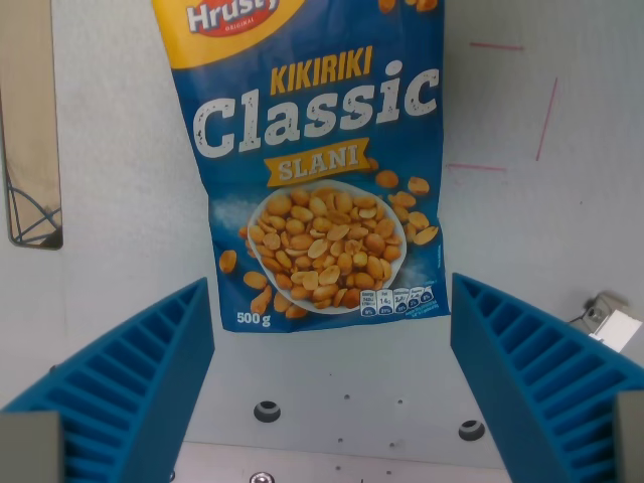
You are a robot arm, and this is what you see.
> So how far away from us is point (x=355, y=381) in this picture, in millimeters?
~331 mm
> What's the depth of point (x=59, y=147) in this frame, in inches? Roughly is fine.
~11 in
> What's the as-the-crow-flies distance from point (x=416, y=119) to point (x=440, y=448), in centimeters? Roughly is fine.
~20 cm
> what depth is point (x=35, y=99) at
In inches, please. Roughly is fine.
~10 in
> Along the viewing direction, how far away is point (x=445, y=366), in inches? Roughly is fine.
~13 in
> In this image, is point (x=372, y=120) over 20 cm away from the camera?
yes
